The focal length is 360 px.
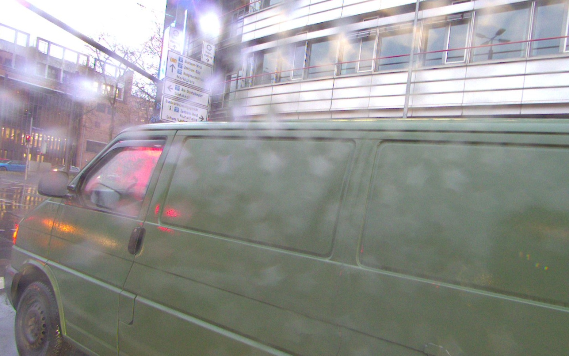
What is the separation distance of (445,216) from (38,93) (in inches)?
2699

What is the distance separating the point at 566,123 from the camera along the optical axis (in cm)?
119

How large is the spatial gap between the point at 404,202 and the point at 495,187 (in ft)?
0.98

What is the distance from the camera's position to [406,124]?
153 centimetres

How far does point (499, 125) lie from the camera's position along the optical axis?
4.24 feet

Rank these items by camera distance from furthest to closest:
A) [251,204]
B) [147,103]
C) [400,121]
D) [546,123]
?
1. [147,103]
2. [251,204]
3. [400,121]
4. [546,123]

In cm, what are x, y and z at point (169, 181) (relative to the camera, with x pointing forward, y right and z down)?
(214, -66, 2)

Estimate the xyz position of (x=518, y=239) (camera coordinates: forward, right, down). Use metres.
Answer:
(1.18, 0.80, 0.20)

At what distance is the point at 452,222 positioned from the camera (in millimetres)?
1282

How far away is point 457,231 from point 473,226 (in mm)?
104

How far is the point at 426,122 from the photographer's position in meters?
1.48

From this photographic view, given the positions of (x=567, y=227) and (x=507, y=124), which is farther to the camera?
(x=507, y=124)

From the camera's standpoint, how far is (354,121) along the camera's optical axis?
66.0 inches

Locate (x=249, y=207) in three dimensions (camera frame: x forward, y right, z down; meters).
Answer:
(1.63, -0.16, 0.13)

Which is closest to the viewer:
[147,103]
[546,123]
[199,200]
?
[546,123]

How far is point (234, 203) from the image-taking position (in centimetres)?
173

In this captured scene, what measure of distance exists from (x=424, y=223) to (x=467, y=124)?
0.43 metres

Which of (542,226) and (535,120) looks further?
(535,120)

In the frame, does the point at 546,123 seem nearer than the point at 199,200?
Yes

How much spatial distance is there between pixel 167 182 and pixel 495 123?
1.70 meters

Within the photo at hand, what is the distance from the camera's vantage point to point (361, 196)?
4.50 ft

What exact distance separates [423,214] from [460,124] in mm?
360

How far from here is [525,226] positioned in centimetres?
107
